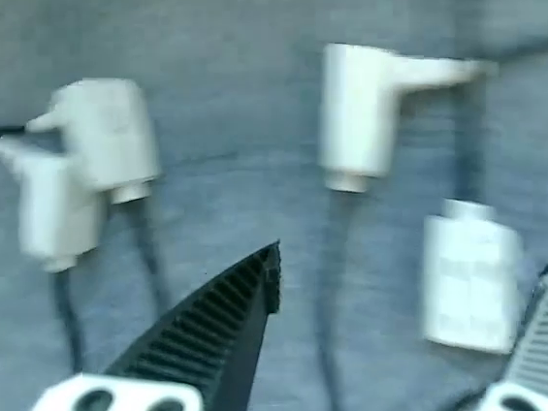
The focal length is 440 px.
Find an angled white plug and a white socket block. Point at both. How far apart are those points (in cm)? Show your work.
Angled white plug: pixel (100, 113), depth ≈ 21.4 cm
White socket block: pixel (472, 254), depth ≈ 18.2 cm
Gap in the image plane ≈ 18.0 cm
Depth gap = 21.4 − 18.2 = 3.2 cm
Total distance = √(gap in the image plane² + depth gap²) = √(18.0² + 3.2²) = 18.3 cm
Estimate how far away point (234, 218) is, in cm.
22.8
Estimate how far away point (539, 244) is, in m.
0.190
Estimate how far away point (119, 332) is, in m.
0.243
